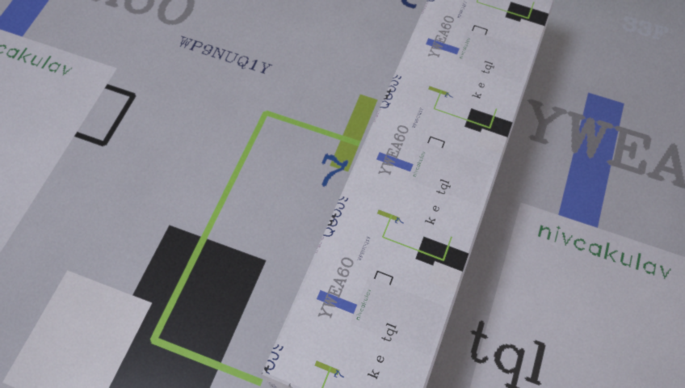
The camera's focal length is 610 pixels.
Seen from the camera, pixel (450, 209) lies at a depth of 19.6cm.
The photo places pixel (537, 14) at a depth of 22.9cm.
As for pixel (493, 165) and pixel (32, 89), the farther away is pixel (32, 89).
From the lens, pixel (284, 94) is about 26.2cm away.
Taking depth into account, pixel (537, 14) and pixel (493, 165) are 6.7cm apart.
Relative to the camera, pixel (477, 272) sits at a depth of 23.1cm.
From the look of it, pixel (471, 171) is 20.2cm from the camera.
